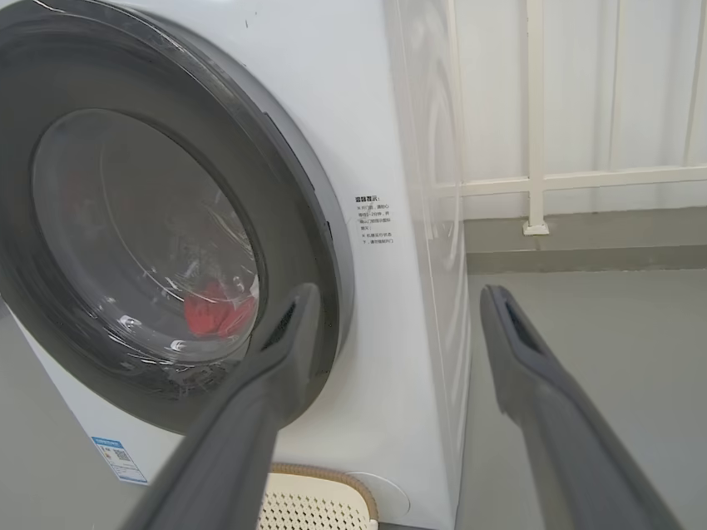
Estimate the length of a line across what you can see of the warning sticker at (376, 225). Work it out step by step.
Physical size ≈ 4.6 cm
Opposite edges: (373, 195), (378, 244)
Apparent size = √((378 − 373)² + (244 − 195)²) = 49 px
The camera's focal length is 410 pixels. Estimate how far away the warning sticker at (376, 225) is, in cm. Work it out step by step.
Distance = focal length × physical size / apparent size = 410 × 4.6 / 49 = 38.5 cm
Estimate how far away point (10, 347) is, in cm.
129.9
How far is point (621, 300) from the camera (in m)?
1.02
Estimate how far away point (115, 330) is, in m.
0.53
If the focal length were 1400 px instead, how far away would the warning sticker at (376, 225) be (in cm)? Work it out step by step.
Distance = focal length × physical size / apparent size = 1400 × 4.6 / 49 = 131.4 cm
